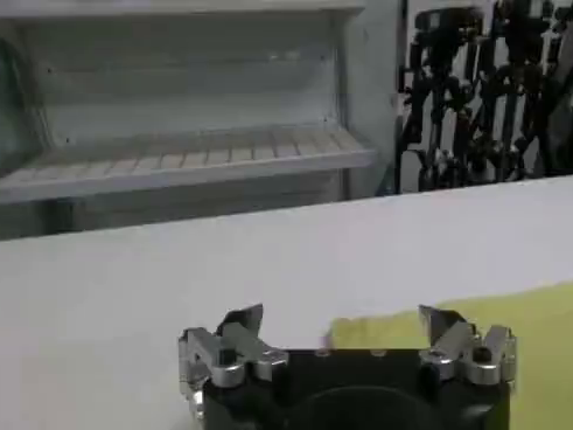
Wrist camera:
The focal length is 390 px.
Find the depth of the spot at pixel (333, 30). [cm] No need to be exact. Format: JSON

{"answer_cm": 118}

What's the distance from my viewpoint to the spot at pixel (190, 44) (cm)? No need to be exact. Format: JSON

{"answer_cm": 116}

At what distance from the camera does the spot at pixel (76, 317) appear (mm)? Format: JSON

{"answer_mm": 336}

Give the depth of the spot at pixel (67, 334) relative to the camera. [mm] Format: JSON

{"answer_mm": 315}

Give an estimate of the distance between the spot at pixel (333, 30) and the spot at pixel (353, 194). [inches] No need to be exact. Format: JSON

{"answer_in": 20}

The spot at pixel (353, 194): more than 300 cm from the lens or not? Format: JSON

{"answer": false}

